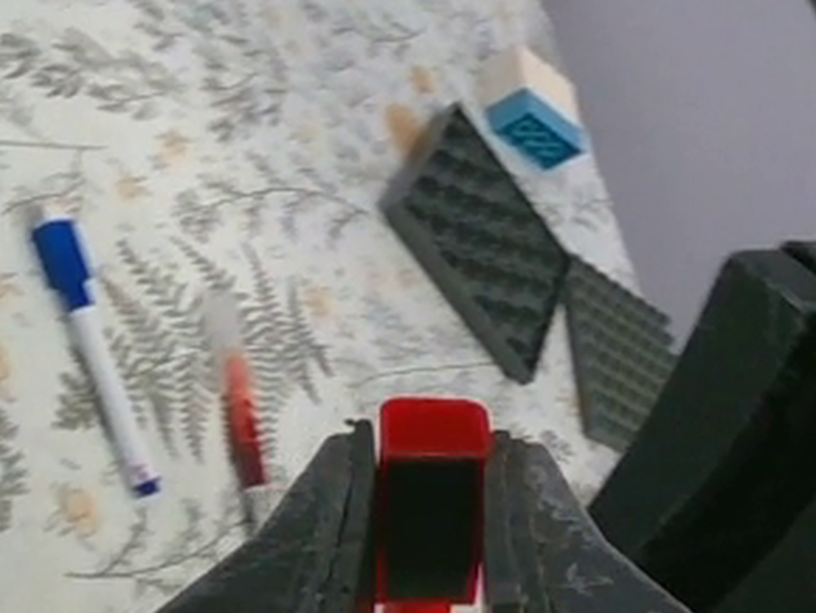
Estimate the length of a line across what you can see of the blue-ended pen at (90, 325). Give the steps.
Real size ≈ 10.6 cm
Opposite edges: (48, 219), (157, 493)
Apparent size = √((157 - 48)² + (493 - 219)²) = 295 px
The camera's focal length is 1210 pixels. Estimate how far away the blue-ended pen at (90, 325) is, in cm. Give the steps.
Distance from the camera = focal length × real size / apparent size = 1210 × 10.6 / 295 = 43.5 cm
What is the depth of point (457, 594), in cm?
14.7
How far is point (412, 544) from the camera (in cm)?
14.2
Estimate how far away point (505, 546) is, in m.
0.103
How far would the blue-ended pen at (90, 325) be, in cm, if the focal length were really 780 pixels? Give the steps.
Distance from the camera = focal length × real size / apparent size = 780 × 10.6 / 295 = 28.0 cm
